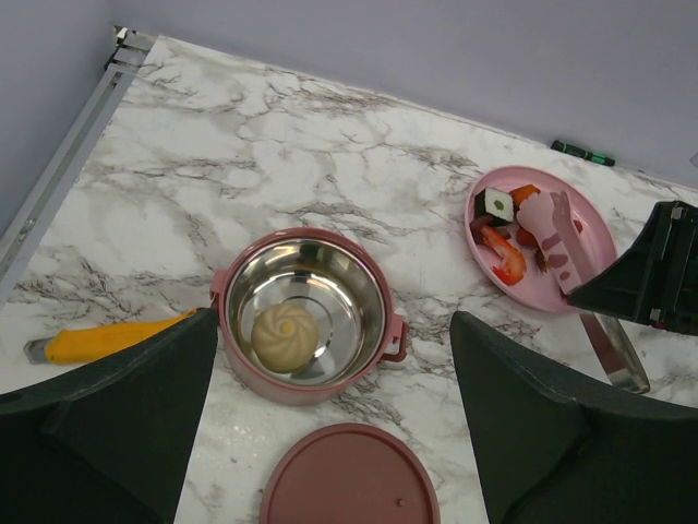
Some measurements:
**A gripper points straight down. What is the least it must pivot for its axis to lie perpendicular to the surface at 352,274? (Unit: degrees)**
Approx. 73 deg.

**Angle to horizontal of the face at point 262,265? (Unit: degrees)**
Approx. 77 deg.

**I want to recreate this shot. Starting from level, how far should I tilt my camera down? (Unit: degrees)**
Approx. 60 deg.

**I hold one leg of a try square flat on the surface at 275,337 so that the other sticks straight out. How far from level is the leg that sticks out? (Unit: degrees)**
Approx. 68 deg.

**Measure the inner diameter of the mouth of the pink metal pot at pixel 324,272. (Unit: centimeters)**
Approx. 13.6 centimeters.

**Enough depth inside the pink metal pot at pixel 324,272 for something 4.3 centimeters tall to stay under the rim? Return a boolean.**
True

